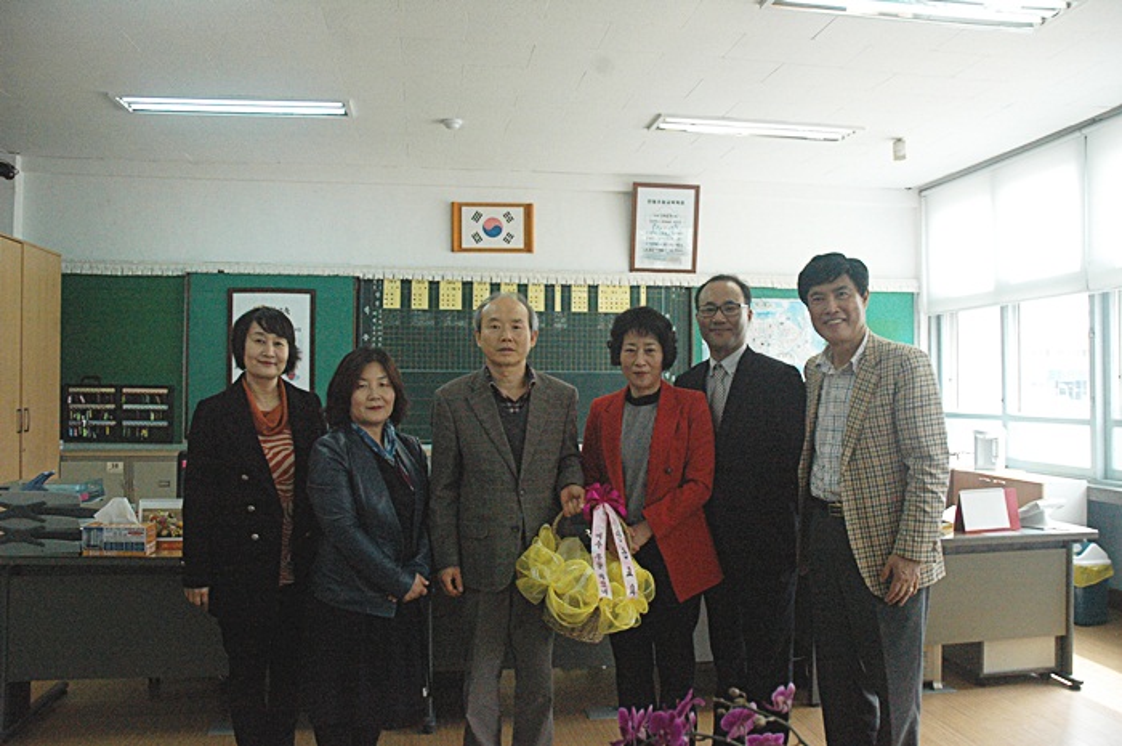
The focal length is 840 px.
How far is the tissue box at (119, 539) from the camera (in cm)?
332.1
